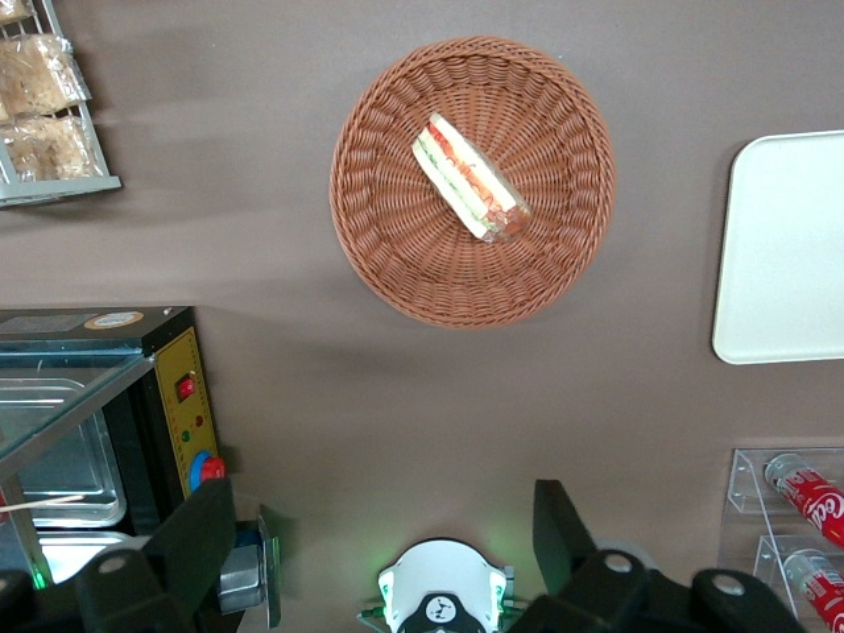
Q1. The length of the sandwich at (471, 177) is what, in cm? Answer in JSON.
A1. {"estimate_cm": 14.0}

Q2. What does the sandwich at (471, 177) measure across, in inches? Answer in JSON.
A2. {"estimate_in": 2.1}

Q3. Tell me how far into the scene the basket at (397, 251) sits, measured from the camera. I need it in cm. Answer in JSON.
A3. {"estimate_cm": 59.4}

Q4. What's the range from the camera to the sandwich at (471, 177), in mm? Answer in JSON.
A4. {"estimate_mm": 483}

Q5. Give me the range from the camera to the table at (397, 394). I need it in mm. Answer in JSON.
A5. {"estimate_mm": 669}

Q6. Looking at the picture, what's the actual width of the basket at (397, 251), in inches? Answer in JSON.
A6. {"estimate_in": 11.5}

